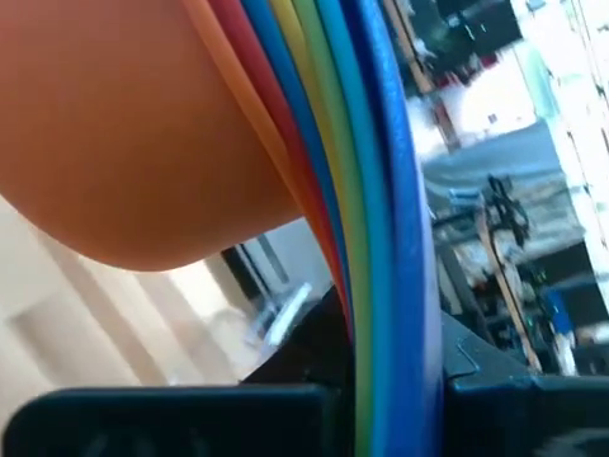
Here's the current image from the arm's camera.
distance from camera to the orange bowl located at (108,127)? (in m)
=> 0.071 metres
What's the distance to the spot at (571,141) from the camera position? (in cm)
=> 349.3 centimetres
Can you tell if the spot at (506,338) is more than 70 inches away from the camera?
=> yes
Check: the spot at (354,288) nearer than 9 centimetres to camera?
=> yes
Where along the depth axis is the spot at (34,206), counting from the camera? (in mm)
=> 81 millimetres
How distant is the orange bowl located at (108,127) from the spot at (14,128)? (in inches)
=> 0.7 inches
